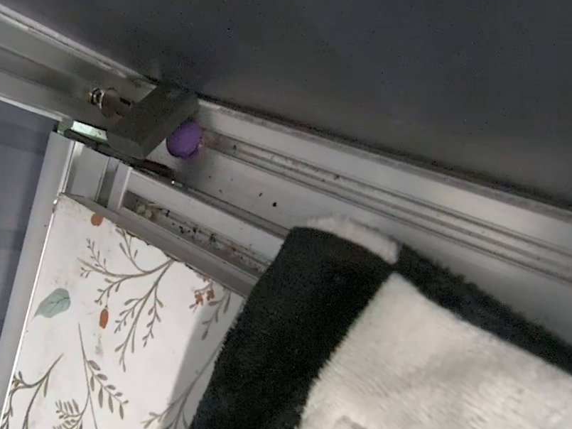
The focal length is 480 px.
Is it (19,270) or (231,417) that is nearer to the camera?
(231,417)

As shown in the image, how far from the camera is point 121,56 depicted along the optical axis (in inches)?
7.85

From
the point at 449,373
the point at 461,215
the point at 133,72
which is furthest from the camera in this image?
the point at 133,72

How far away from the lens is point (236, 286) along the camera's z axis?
17.6cm

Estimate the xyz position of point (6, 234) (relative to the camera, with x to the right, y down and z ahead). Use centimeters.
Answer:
(-14.4, 0.9, 22.6)

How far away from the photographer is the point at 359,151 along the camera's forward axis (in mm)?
199

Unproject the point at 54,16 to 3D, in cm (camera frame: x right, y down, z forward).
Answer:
(-8.3, -6.5, 16.9)

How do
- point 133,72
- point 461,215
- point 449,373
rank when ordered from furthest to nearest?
point 133,72 → point 461,215 → point 449,373

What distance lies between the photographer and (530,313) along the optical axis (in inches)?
6.63

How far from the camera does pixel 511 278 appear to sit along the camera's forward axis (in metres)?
0.172

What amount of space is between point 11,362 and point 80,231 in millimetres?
86

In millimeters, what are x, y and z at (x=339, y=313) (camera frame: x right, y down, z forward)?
(15, 29, 150)

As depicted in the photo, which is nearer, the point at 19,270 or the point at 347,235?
the point at 347,235

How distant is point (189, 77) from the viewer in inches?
7.74

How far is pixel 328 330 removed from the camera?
15.1cm

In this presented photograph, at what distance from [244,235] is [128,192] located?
0.217 feet

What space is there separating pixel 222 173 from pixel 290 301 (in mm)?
89

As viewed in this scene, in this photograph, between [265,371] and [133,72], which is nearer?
[265,371]

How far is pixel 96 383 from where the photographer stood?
0.203 meters

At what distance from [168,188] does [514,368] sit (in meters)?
0.144

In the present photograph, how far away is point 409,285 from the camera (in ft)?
0.480

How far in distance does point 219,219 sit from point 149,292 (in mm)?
42

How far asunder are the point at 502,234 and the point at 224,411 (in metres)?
0.108
